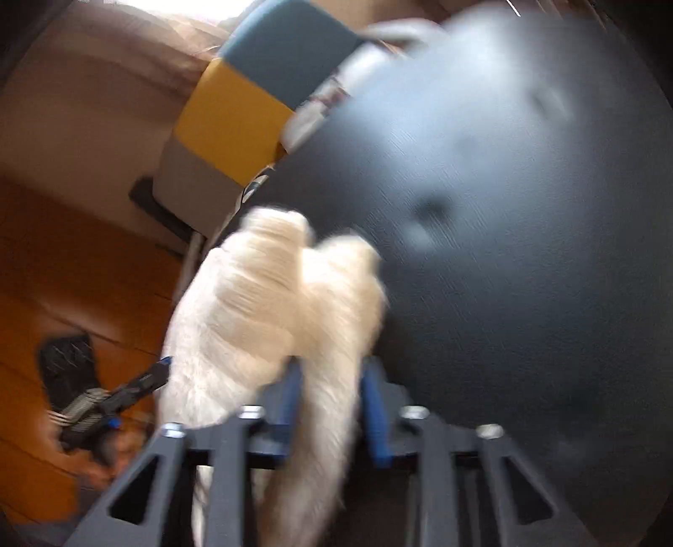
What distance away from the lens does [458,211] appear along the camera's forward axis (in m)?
0.170

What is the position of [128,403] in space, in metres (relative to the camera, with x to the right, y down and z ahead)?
(-0.155, 0.087, 0.140)

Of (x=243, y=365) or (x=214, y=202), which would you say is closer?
(x=243, y=365)

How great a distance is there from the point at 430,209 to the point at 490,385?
0.137m

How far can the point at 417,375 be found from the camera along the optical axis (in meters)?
0.148

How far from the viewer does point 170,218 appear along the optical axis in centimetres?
111.8

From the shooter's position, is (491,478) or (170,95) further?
(170,95)

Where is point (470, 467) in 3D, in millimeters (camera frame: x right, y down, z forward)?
(45, 56, 60)

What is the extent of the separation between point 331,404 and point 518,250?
0.139 m

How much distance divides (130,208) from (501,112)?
1.642 metres

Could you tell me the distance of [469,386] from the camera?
124 millimetres

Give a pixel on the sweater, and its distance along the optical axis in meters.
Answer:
(269, 303), 0.111 meters

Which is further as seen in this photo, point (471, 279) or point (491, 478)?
point (471, 279)

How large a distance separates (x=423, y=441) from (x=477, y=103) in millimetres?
292

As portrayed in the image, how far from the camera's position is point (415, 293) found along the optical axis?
0.171 m

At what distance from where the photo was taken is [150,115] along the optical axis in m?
0.760

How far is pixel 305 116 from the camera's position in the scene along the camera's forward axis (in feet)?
2.331

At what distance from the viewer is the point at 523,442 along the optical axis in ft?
0.290
